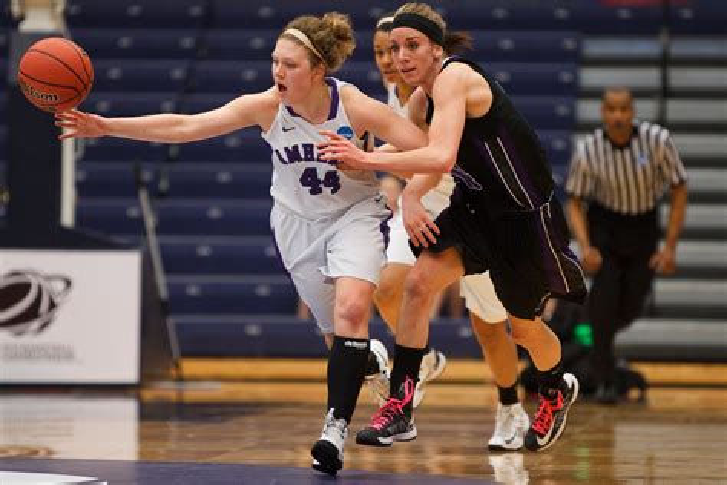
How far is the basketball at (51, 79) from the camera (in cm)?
1018.7
